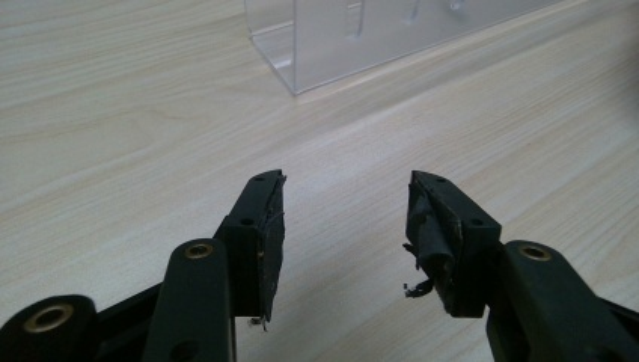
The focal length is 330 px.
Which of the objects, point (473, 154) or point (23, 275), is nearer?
point (23, 275)

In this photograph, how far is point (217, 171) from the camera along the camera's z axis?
0.539 ft

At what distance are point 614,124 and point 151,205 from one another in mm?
266

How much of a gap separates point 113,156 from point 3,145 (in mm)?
56

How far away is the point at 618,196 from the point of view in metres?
0.169

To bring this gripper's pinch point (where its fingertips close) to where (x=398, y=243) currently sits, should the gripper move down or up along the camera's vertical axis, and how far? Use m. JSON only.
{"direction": "down", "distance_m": 0.021}

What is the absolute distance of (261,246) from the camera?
74 millimetres

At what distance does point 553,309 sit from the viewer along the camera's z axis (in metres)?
0.053

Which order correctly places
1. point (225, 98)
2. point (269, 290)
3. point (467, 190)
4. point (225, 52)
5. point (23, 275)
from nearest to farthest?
point (269, 290), point (23, 275), point (467, 190), point (225, 98), point (225, 52)

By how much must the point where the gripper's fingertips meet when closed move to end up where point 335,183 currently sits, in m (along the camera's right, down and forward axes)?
(-0.002, -0.006, 0.051)

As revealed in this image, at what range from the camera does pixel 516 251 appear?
6.8 cm

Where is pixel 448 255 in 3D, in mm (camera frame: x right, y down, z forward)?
(30, 18, 77)

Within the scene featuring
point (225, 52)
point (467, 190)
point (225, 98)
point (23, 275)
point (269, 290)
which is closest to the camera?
point (269, 290)

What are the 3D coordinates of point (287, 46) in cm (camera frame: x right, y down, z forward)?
(-2.2, -9.1, 22.0)

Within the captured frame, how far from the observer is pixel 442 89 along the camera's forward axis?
20.6 centimetres

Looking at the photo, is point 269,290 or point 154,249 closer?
point 269,290

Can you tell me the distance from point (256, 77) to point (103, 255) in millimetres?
128

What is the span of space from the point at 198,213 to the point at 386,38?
0.485 feet

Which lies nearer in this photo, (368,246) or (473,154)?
(368,246)

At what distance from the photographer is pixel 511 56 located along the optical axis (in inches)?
8.96

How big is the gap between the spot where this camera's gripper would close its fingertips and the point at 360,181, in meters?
0.054

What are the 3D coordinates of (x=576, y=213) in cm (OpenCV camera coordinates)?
(12.9, 1.6, 16.2)

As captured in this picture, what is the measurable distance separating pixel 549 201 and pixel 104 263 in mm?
211

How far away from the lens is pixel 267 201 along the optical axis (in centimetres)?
8.5

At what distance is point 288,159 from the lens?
6.73 inches

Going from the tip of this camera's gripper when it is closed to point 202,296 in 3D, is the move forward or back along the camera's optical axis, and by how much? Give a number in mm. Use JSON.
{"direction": "back", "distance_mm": 57}

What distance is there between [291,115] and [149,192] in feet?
0.276
